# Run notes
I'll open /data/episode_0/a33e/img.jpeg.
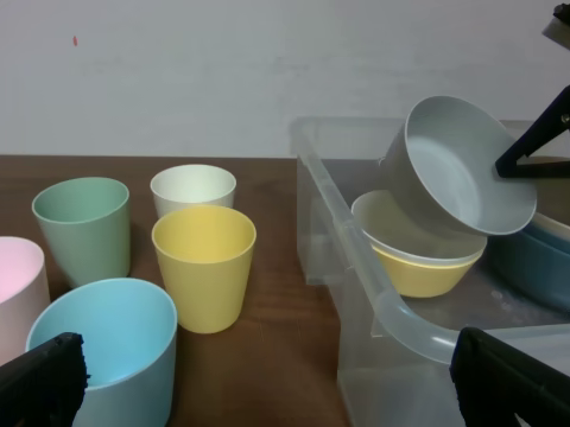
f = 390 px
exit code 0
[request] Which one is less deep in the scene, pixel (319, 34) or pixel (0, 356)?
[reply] Pixel (0, 356), by the look of it.
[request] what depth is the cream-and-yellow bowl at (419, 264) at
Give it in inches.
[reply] Around 11.4 in.
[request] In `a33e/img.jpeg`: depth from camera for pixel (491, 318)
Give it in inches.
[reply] That's 13.7 in.
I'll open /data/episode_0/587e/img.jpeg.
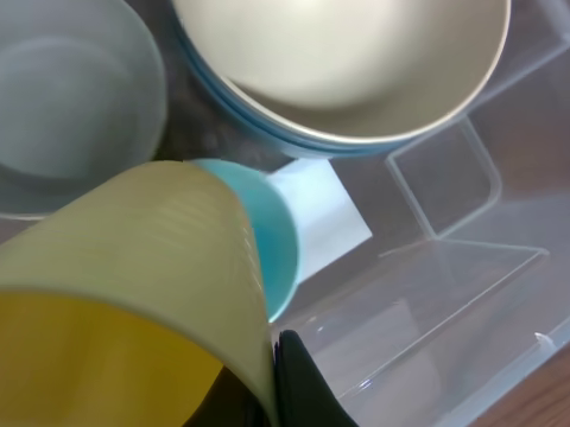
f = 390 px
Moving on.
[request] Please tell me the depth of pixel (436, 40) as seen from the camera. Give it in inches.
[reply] Estimated at 9.0 in.
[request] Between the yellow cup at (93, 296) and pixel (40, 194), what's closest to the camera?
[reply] The yellow cup at (93, 296), by the look of it.
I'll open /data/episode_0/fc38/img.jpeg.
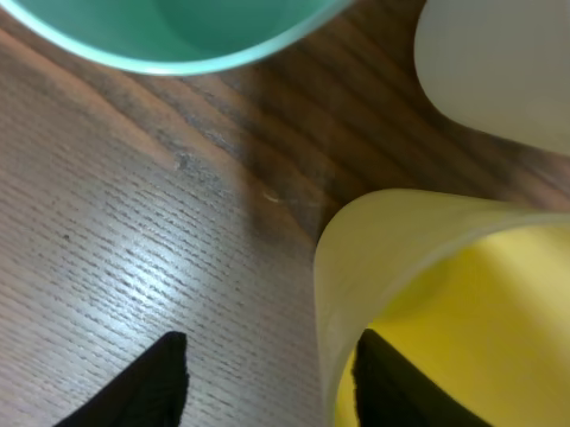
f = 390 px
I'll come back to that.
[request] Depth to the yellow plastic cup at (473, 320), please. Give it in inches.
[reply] It's about 5.4 in away.
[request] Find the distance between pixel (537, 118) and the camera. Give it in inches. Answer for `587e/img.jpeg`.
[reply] Pixel (537, 118) sits about 13.0 in away.
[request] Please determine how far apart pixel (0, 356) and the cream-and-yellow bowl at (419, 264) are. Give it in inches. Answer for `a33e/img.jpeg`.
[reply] approx 11.3 in
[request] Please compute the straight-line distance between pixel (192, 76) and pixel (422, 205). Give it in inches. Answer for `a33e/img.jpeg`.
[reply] That's roughly 15.4 in.
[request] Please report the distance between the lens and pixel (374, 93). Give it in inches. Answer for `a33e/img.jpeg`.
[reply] Roughly 22.9 in.
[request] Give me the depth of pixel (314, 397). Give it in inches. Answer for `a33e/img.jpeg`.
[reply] 10.6 in from the camera.
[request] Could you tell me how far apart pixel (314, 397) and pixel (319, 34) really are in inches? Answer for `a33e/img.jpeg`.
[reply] About 17.9 in apart.
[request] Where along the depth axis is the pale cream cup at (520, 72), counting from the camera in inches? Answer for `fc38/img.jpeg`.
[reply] Maybe 3.0 in.
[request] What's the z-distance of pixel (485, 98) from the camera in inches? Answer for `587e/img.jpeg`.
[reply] Somewhere near 12.5 in.
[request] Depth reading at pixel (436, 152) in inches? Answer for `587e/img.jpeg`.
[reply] 11.7 in from the camera.
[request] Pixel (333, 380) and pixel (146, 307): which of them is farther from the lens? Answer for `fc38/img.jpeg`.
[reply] That would be pixel (146, 307).
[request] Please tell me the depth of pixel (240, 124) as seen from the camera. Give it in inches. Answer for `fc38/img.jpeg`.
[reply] That's 5.5 in.
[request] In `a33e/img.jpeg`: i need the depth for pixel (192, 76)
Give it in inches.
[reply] It's 21.2 in away.
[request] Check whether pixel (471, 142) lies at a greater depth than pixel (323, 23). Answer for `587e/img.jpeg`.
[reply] Yes.
